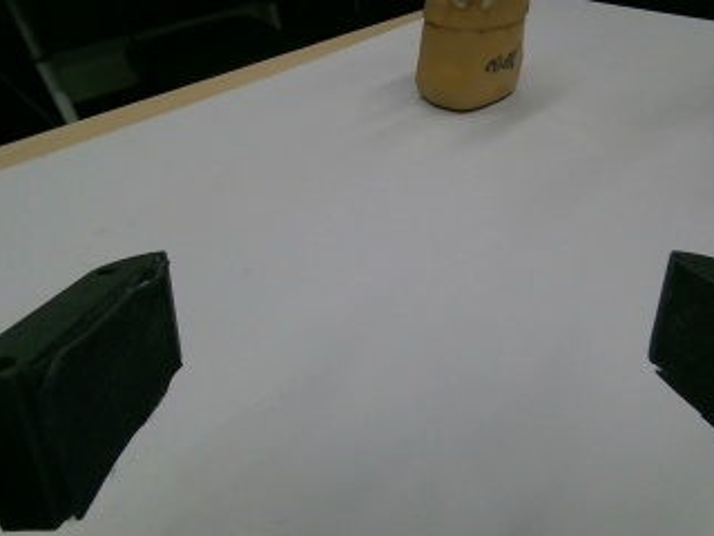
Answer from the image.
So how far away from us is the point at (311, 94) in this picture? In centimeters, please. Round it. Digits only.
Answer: 42
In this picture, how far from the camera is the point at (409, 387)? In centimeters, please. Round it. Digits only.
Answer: 19
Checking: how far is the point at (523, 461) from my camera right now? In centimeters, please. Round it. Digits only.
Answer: 16
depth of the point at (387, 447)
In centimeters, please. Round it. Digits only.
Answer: 17
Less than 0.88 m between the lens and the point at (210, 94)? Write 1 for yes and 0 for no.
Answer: 1
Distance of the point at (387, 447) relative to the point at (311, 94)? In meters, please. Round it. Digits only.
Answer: 0.33
